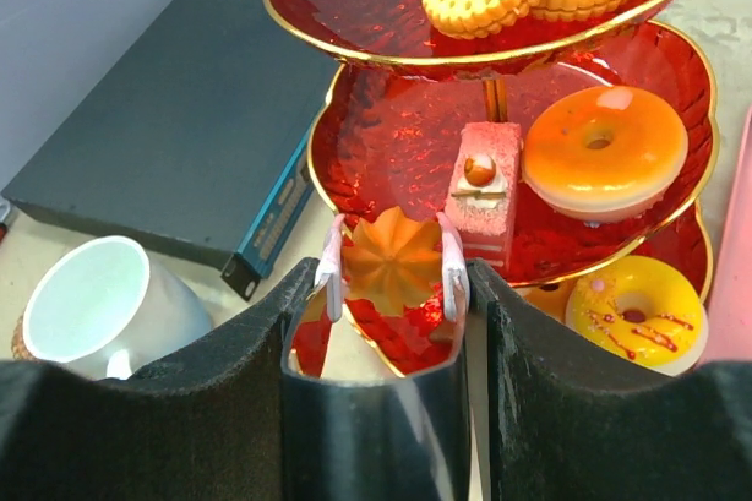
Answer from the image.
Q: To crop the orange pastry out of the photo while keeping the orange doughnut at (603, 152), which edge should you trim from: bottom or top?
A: bottom
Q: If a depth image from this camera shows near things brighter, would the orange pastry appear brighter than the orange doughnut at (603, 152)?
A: yes
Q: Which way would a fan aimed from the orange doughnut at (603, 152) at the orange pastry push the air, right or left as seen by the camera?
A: left
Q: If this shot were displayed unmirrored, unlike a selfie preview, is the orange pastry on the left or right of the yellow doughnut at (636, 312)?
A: left
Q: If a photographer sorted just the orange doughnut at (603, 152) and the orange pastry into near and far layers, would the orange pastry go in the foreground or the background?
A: the foreground
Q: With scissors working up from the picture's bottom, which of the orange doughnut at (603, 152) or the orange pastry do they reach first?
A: the orange pastry
